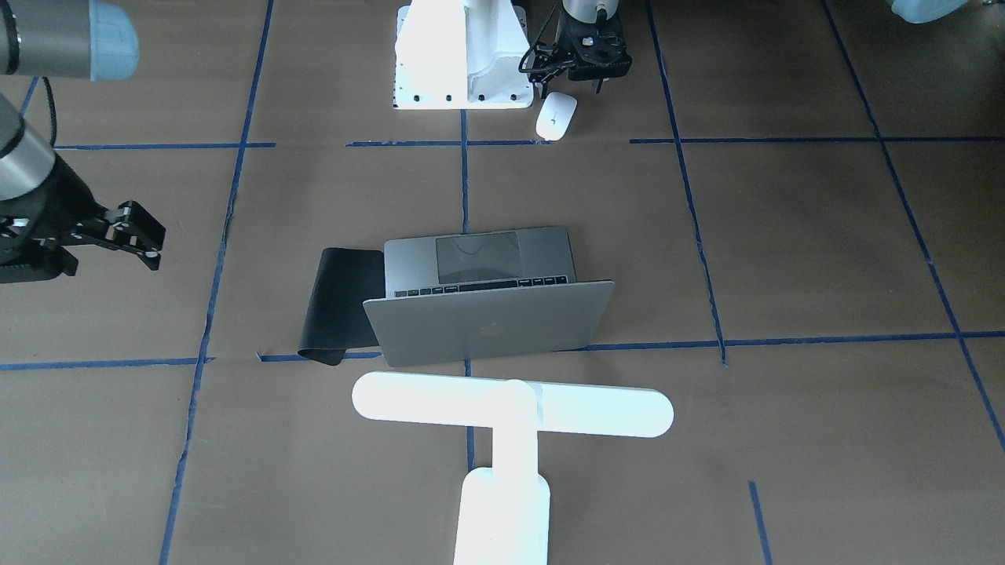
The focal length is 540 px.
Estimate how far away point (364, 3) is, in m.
1.129
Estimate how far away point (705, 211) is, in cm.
96.4
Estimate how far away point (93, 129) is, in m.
0.972
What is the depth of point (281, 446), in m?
0.770
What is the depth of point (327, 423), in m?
0.783
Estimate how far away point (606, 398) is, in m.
0.468
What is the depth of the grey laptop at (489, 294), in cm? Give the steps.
Opposite edges: (483, 231), (495, 357)
Real size: about 21.6 cm
Apparent size = sqrt((495 - 483)^2 + (357 - 231)^2) = 127 px
Distance from the camera = focal length * real size / apparent size = 540 * 21.6 / 127 = 91.8 cm
